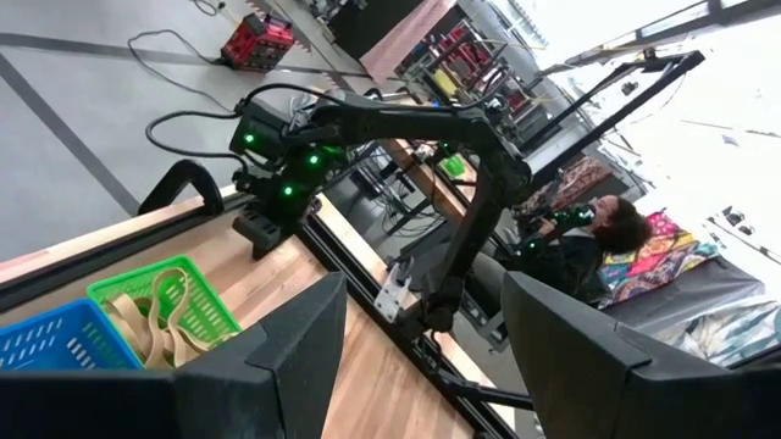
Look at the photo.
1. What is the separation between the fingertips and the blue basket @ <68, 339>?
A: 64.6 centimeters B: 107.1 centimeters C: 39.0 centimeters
C
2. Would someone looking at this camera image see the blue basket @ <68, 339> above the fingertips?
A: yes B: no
B
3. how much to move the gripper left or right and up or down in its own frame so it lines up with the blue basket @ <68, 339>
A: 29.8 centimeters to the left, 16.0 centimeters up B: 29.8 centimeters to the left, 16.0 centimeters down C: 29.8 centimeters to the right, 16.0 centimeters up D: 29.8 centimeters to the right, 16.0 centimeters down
B
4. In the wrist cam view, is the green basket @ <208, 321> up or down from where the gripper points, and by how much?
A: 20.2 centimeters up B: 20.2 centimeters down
B
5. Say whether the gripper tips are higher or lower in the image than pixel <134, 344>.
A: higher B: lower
A
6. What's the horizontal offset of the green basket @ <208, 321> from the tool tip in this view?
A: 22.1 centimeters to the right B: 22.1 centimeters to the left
B
